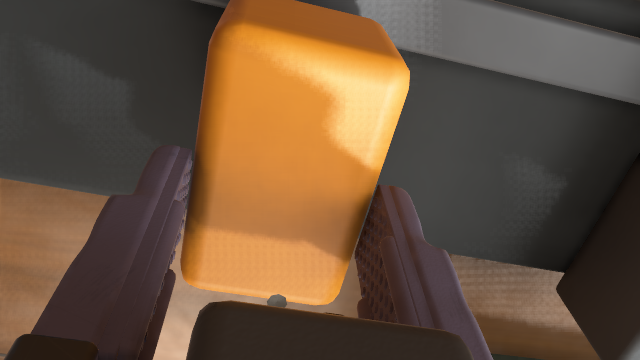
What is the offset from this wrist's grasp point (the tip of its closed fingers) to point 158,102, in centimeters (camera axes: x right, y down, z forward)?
(-5.5, -4.0, 5.6)

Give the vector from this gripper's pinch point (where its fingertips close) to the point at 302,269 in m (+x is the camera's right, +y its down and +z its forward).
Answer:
(0.007, 0.021, 0.003)

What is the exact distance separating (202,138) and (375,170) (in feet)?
0.163

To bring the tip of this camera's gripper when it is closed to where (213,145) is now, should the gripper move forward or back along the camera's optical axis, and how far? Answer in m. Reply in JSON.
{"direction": "back", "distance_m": 0.020}

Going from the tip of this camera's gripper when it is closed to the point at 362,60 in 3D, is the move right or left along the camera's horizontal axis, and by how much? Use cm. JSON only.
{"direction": "right", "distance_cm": 2.4}

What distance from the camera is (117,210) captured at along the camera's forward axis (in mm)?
113

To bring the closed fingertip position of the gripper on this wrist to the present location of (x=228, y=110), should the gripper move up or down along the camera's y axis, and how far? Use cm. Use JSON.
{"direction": "up", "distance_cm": 2.6}

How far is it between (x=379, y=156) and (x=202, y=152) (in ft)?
0.163

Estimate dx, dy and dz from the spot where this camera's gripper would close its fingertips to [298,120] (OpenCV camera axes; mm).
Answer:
(7, -23, -23)

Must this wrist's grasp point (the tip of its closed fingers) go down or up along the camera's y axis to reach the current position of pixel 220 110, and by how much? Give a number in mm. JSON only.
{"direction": "up", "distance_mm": 26}

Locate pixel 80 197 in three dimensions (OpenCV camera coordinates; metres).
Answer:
(-0.126, 0.009, 0.267)

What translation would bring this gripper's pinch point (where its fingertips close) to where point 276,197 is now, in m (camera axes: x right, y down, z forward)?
(0.000, -0.003, -0.011)

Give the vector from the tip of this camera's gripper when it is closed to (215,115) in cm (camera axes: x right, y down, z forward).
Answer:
(-1.5, -2.5, -2.4)

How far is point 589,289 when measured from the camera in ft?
0.828

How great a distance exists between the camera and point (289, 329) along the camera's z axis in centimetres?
5.3

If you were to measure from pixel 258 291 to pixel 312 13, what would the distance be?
0.089 m

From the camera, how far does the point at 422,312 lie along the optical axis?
10.9 cm

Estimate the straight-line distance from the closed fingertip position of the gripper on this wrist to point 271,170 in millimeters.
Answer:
19

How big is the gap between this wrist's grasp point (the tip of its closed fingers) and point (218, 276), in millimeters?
30

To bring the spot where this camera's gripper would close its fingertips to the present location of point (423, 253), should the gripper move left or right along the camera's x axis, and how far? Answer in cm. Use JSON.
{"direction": "right", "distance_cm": 3.9}
